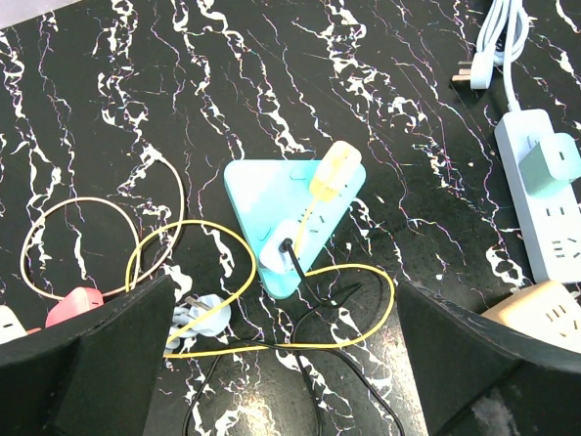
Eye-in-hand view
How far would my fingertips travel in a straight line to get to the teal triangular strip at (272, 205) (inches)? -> 8.1 inches
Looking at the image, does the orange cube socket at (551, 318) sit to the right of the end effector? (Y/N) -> Y
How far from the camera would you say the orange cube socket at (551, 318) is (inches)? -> 11.5 inches
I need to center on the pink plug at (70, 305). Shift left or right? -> Left
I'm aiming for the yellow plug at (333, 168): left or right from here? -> Right
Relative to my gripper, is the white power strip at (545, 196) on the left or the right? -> Right
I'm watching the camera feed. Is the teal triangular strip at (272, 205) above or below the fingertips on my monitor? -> Above
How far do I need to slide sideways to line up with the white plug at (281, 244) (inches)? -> 0.3 inches to the left
